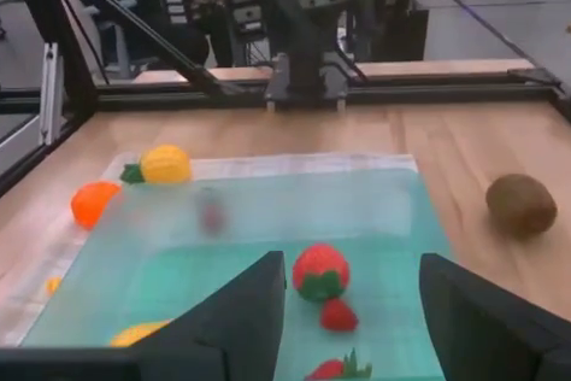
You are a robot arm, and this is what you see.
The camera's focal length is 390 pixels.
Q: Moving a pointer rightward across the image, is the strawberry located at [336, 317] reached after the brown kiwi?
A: no
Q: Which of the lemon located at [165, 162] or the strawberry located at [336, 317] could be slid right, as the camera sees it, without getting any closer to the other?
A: the strawberry
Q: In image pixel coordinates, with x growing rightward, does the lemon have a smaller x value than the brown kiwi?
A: yes
